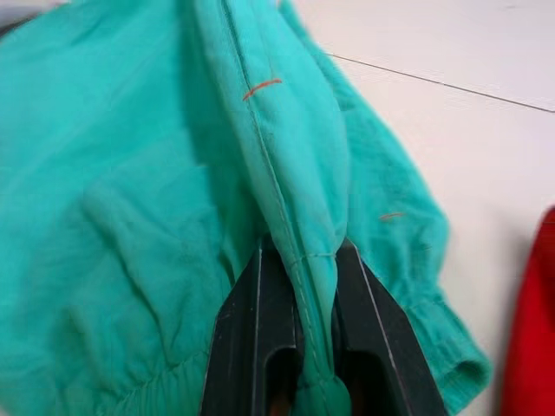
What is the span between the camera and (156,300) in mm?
94

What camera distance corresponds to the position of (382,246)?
111 mm

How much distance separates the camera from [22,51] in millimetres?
202

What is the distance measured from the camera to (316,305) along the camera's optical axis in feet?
0.212

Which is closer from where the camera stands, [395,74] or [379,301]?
[379,301]

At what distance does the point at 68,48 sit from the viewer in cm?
20.3

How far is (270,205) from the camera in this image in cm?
7.5

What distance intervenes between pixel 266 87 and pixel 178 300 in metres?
0.063

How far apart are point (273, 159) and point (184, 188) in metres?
0.052

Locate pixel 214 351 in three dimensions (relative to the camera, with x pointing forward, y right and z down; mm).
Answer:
(58, -11, 25)

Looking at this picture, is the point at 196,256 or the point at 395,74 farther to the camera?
the point at 395,74

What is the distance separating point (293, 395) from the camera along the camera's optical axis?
2.42 inches

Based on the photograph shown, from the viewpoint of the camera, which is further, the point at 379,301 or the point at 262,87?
the point at 262,87

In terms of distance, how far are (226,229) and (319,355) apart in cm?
5.3

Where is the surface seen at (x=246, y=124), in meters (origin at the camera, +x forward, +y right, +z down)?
(0.085, -0.008, -0.020)

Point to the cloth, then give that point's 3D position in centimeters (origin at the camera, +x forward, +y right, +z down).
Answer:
[299,200], at (7.3, 0.5, -0.1)

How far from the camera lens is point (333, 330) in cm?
6.3

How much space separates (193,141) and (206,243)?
0.048m
